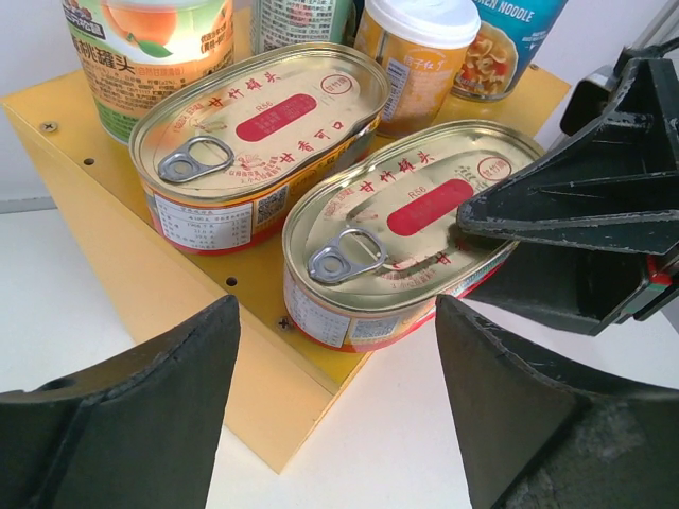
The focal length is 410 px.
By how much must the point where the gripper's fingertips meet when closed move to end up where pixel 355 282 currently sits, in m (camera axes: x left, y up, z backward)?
(-0.007, 0.008, -0.006)

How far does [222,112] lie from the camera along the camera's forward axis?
0.196 m

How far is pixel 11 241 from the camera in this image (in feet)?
1.798

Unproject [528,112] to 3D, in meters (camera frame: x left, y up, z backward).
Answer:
(-0.146, 0.112, -0.321)

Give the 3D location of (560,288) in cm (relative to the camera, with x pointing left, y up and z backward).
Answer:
(-11.2, -1.7, -21.1)

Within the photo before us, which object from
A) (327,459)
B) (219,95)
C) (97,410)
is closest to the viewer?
(97,410)

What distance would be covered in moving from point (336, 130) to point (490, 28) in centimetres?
15.0

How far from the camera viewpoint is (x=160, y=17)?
17.0 centimetres

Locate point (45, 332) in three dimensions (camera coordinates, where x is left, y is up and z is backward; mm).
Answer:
(358, -93, -492)

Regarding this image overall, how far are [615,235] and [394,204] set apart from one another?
0.086 metres

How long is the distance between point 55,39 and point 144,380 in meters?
0.512

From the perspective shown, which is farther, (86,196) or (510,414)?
(86,196)

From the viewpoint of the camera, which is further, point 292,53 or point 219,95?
point 292,53

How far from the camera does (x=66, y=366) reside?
0.476 m

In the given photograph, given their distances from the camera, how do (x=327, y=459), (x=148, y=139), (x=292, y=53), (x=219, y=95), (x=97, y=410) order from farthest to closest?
(x=327, y=459) → (x=292, y=53) → (x=219, y=95) → (x=148, y=139) → (x=97, y=410)

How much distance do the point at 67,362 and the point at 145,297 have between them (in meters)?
0.261

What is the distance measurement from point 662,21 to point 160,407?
0.910 m

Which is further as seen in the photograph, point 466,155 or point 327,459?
point 327,459

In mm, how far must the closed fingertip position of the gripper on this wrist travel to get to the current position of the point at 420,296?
33

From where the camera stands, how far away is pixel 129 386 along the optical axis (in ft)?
0.241

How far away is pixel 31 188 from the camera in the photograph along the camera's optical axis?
58.1cm

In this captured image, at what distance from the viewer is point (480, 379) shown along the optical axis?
0.102 meters

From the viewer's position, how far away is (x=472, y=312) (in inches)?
4.84

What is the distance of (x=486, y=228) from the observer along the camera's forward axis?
0.167 meters

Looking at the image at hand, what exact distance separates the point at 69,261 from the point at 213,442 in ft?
1.782

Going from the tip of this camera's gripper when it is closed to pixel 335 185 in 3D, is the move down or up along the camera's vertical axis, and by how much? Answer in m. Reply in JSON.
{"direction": "up", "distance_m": 0.049}

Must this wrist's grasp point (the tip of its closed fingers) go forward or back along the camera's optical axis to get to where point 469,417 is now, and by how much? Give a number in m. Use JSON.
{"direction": "back", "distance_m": 0.039}
